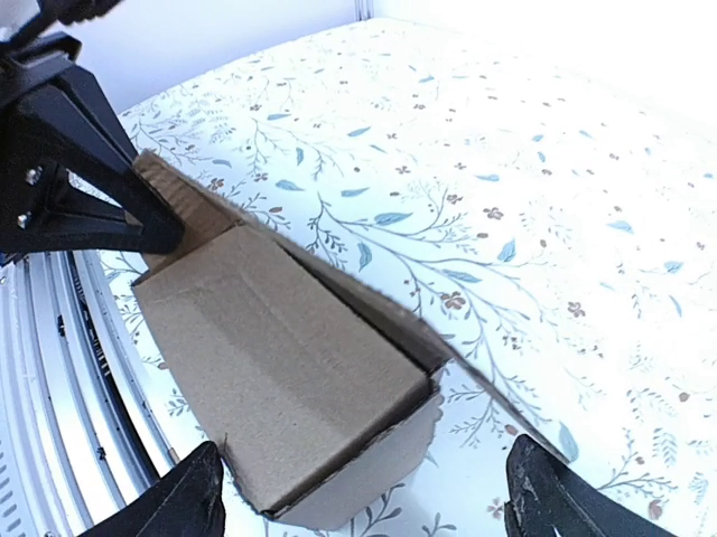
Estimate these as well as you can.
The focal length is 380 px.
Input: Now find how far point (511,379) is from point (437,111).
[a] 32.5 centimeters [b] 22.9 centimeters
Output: [a] 32.5 centimeters
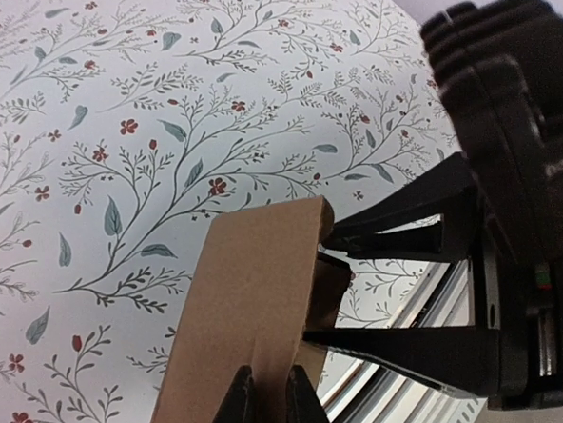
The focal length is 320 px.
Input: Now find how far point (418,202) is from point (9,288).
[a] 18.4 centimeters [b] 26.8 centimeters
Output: [b] 26.8 centimeters
